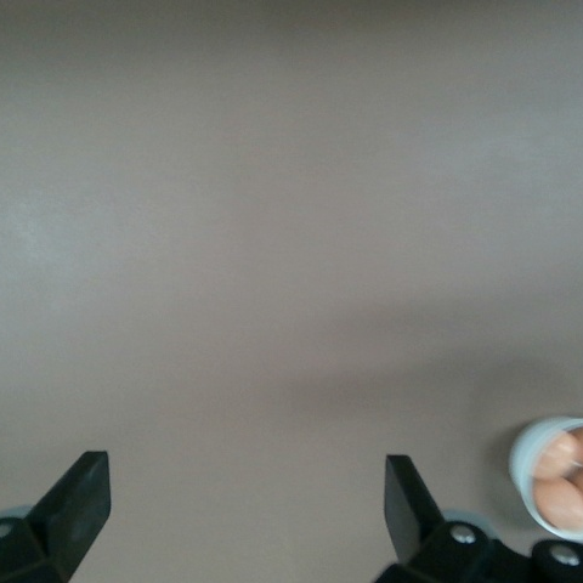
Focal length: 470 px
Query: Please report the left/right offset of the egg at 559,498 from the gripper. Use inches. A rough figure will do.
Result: 11 inches right
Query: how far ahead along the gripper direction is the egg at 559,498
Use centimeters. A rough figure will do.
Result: 26 centimeters
